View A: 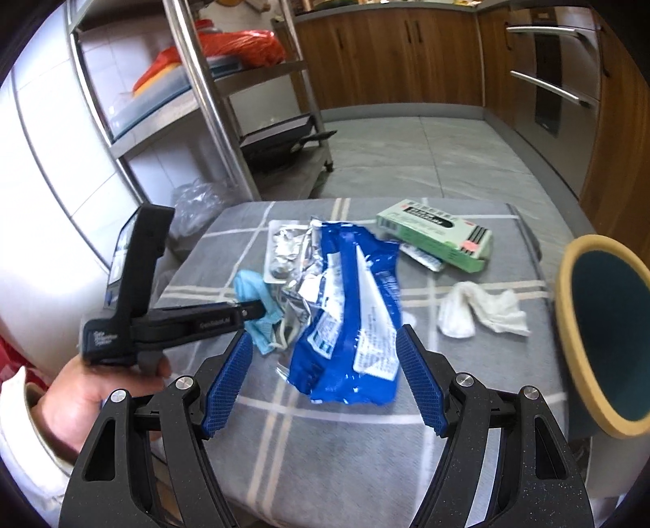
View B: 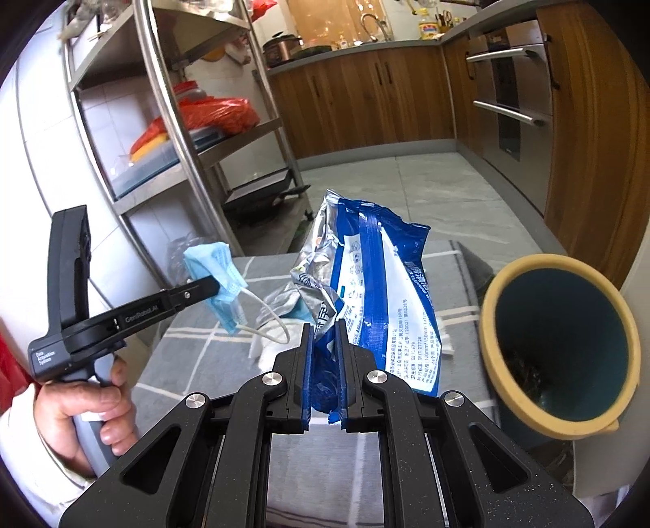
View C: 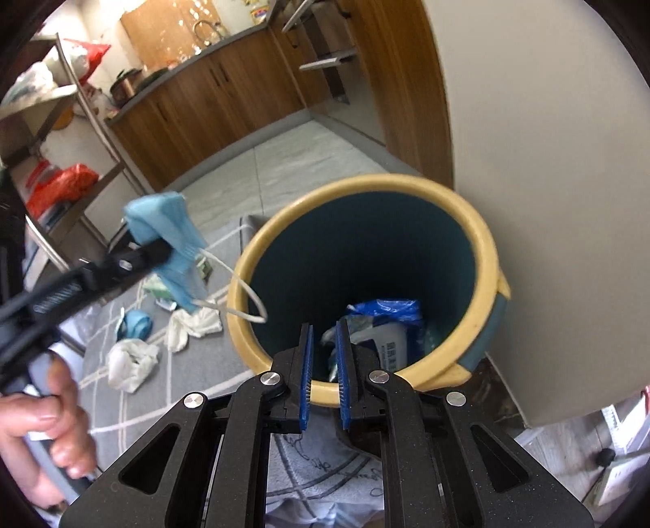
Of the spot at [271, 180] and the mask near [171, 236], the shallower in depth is the mask near [171, 236].
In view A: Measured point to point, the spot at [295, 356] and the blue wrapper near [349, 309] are 0.063 metres apart.
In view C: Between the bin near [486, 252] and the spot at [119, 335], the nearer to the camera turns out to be the bin near [486, 252].
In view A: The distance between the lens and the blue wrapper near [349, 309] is 0.203 metres.
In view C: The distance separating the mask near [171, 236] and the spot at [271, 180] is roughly 0.955 metres.
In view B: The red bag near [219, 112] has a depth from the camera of 0.466 metres.
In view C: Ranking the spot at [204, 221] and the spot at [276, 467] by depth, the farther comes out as the spot at [204, 221].
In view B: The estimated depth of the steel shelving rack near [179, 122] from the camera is 0.347 metres.
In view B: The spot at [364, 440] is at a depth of 0.201 metres.
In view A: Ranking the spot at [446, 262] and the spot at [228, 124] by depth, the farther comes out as the spot at [228, 124].
